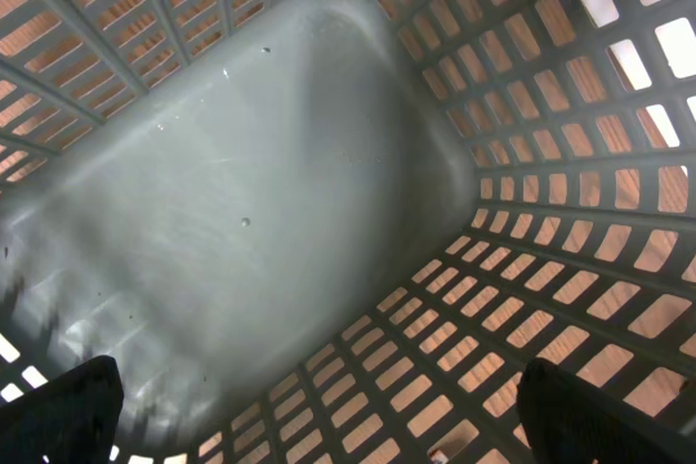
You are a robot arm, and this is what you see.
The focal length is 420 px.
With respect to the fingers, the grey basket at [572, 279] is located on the right.
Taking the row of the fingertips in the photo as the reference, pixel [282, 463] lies below it.
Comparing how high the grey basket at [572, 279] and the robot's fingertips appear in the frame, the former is higher.
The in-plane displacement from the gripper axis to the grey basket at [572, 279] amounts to 15.4 cm to the right and 6.3 cm down.
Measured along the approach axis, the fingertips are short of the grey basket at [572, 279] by 14.1 cm.
